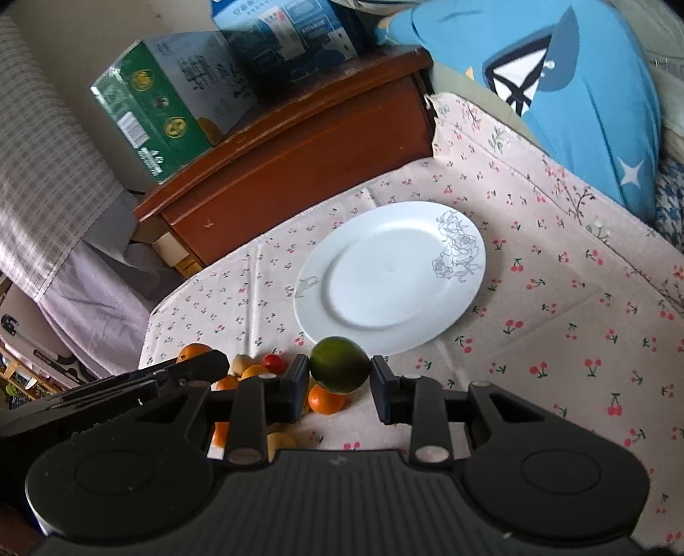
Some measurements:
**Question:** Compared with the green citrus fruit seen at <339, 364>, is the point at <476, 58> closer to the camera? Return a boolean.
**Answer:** false

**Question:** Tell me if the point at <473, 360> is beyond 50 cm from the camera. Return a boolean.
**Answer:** false

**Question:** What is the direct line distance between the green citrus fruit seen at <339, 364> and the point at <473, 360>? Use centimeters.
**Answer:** 14.0 cm

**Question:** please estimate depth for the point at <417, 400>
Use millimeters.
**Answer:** 82 mm

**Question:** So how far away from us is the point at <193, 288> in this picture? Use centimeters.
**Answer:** 49.7 cm

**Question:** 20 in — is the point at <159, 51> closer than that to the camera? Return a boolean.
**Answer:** true

